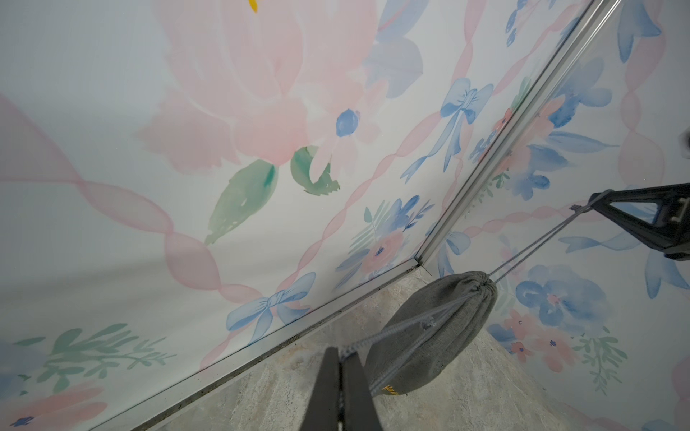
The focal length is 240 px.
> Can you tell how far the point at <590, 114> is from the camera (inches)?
In this image, the depth of the point at <590, 114> is roughly 17.9 in.
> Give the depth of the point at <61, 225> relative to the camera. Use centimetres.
Measured from the camera, the point at <61, 225> is 14.5 cm away.
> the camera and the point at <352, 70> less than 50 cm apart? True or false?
True
